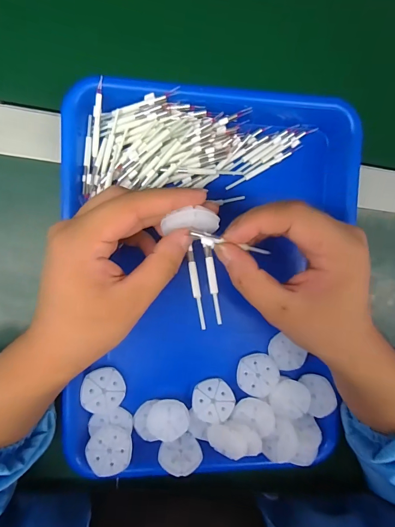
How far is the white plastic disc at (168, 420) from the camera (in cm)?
31.1
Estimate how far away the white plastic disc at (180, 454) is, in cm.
30.6
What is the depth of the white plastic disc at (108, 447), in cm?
29.8
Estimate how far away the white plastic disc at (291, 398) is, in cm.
32.0
